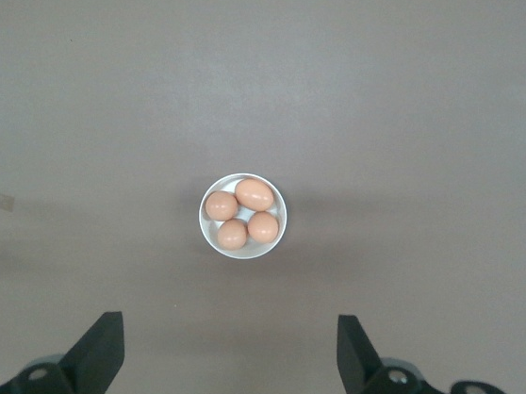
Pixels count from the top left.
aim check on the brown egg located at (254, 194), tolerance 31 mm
yes
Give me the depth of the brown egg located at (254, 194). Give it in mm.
496 mm
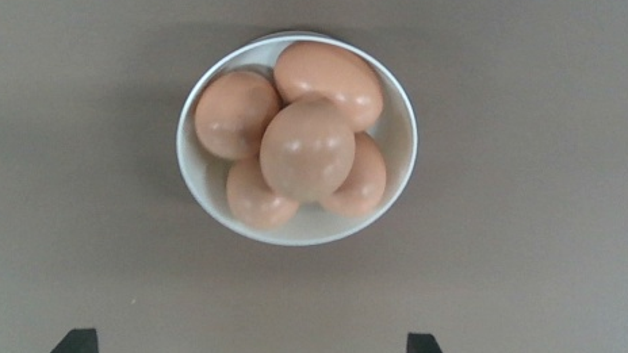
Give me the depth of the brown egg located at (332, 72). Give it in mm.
248 mm
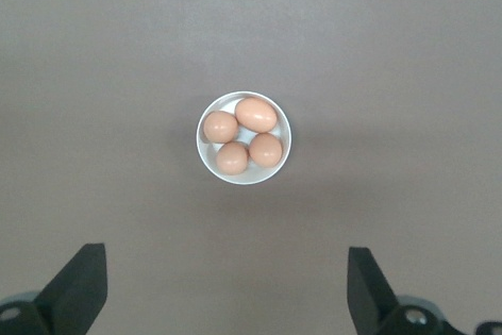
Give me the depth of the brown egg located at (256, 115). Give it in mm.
518 mm
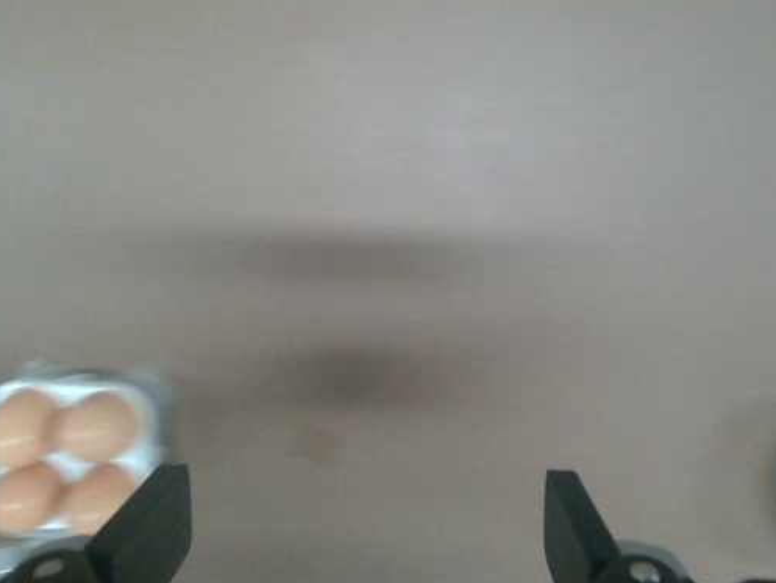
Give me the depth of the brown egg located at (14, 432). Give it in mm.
345 mm
